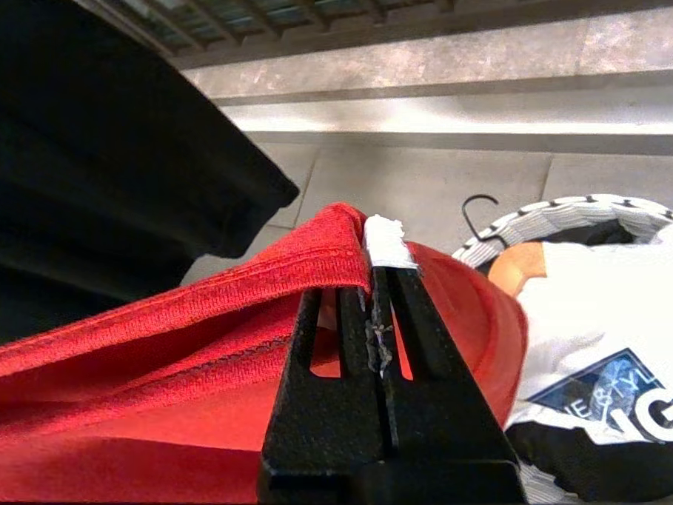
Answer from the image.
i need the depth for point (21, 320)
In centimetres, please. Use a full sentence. From the viewpoint of this photo, point (21, 320) is 52.8 cm away.
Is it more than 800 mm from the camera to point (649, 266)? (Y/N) N
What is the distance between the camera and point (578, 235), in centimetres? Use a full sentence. The distance from the camera to point (578, 235) is 60.2 cm.
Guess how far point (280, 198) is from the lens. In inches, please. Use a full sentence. From where the picture was taken, point (280, 198) is about 24.3 in away.
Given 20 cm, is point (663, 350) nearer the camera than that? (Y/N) N
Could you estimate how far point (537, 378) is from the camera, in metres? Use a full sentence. The range from the camera to point (537, 378) is 0.505 m.
